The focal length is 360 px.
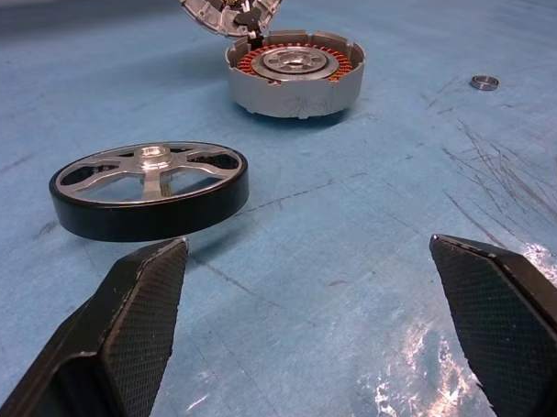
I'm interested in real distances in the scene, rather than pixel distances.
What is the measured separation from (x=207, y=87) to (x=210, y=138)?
2.82 inches

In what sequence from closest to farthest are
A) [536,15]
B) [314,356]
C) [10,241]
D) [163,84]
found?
[314,356], [10,241], [163,84], [536,15]

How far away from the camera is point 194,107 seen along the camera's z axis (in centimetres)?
27.8

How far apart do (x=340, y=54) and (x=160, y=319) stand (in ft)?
0.840

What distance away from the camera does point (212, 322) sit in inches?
6.31

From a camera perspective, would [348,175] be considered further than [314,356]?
Yes

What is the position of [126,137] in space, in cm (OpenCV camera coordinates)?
(-10.6, -5.0, 25.0)

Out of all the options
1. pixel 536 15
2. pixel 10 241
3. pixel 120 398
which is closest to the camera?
pixel 120 398

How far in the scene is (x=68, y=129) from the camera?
10.17 inches

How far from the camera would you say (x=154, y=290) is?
0.264ft

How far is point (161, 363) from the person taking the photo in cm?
8.3

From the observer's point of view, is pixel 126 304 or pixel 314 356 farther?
pixel 314 356

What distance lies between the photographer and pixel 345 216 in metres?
0.206

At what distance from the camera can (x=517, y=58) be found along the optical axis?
360 mm

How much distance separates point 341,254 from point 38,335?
0.473ft

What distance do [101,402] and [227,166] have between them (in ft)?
0.474

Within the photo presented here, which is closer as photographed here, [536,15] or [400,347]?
[400,347]

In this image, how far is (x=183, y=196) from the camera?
0.148 meters

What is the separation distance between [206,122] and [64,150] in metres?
0.097

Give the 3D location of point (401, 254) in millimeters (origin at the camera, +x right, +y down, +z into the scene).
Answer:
(64, 24, 187)

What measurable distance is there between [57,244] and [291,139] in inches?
6.17

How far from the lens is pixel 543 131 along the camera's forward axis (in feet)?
0.879

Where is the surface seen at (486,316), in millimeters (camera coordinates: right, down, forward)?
(46, 24, 79)
